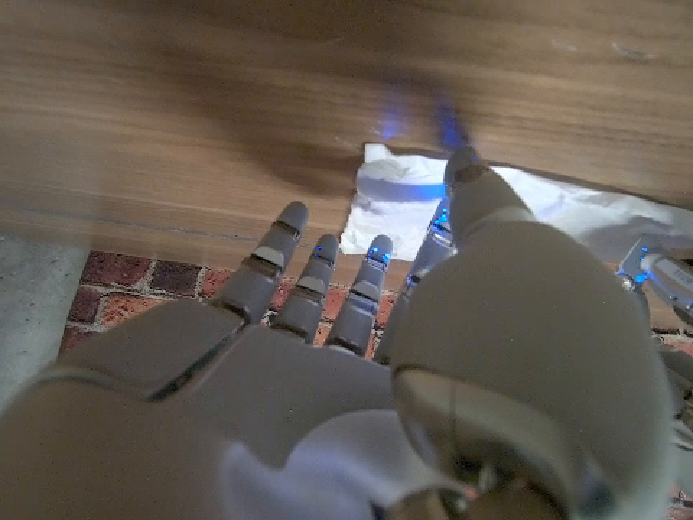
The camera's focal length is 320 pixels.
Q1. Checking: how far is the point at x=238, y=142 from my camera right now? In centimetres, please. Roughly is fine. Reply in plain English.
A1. Approximately 16 cm.

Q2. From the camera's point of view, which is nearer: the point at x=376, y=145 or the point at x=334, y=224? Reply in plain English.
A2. The point at x=376, y=145 is closest.

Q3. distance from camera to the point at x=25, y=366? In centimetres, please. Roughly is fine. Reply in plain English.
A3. I'd say 60 cm.

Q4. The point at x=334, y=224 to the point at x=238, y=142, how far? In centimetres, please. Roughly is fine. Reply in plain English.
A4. My estimate is 11 cm.

